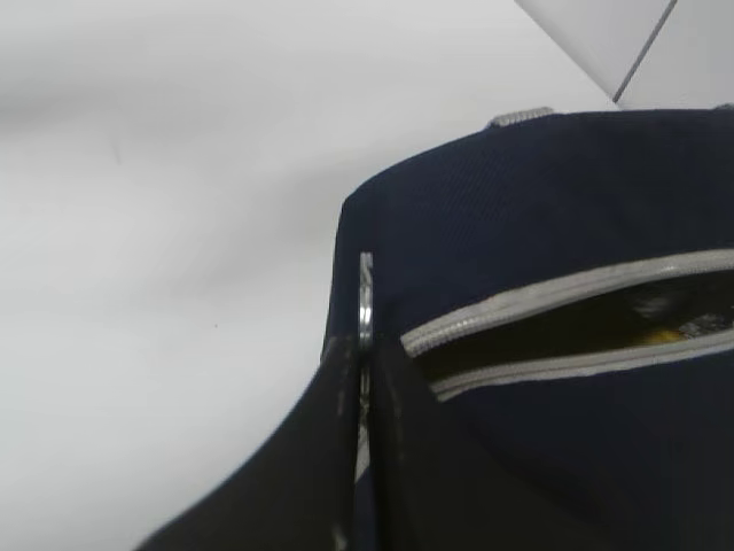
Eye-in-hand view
From the camera's point of view, how much farther is pixel (16,336) than pixel (365,348)? Roughly is fine.
Answer: 25 centimeters
Could you tell me how far apart pixel (365,348) and pixel (16,336) really are? Roughly is fine.
Answer: 33 centimeters
camera-to-pixel (304,33) minus camera-to-pixel (186,125)? Roughly is fine.
Answer: 10 centimeters
Which one is less deep in the scene, pixel (325,386) or pixel (482,113)?
Answer: pixel (325,386)
Estimate the distance from the camera to pixel (411,366). Roughly is fine.
Answer: 10 centimeters
how far is pixel (186,125) from pixel (304,33) in real life
Roughly is fine.
Answer: 18 centimeters
Report the point-to-point distance between pixel (482,113) and pixel (325,386). Roughly is fine.
Answer: 48 centimeters
